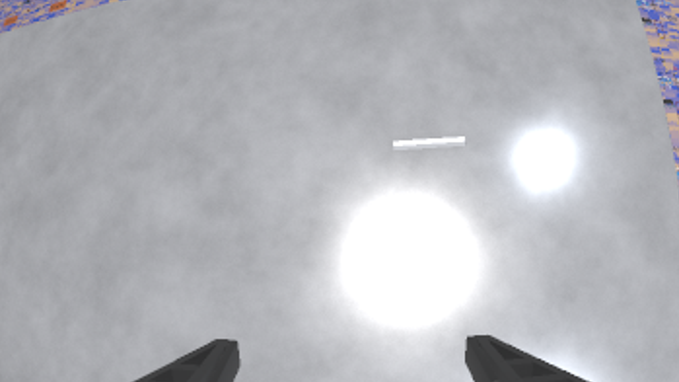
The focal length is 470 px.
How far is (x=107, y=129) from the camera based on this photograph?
0.464 metres

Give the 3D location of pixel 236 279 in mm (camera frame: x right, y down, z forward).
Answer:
(-92, 78, 402)

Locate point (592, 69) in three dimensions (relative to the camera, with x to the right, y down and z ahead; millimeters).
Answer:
(254, -126, 411)

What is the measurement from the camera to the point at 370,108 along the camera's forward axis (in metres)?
0.429

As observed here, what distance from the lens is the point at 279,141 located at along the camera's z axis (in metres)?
0.432

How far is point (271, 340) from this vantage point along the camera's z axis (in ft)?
1.261

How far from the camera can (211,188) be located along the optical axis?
0.429m

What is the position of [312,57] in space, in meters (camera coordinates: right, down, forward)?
(-0.027, -0.133, 0.451)

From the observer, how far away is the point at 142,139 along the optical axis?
17.88 inches

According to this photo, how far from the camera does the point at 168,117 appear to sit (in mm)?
456

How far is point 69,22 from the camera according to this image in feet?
1.713

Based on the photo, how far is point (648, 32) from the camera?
1.146m
